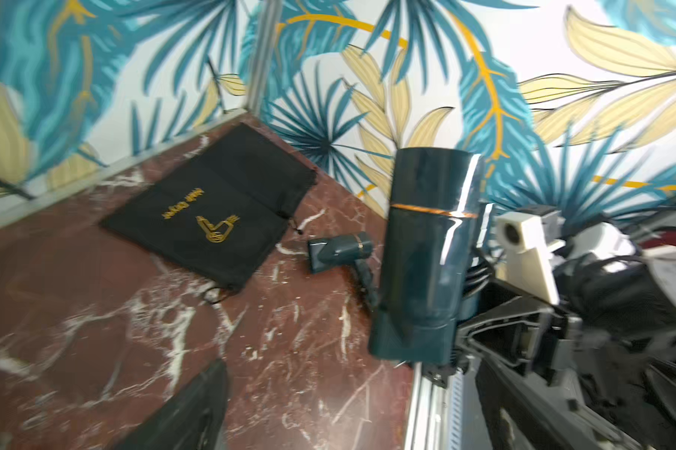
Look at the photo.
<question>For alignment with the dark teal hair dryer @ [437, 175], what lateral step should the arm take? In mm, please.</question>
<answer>The TCP must translate sideways to align with the dark teal hair dryer @ [437, 175], by 56 mm right.</answer>
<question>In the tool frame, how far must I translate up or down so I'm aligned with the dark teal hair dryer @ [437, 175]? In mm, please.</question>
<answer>In the gripper's frame, the vertical correction needed to align with the dark teal hair dryer @ [437, 175] is 39 mm up.</answer>
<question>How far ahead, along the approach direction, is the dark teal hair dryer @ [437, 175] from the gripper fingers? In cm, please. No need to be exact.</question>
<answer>The remaining forward travel before the fingers are even with the dark teal hair dryer @ [437, 175] is 10 cm.</answer>
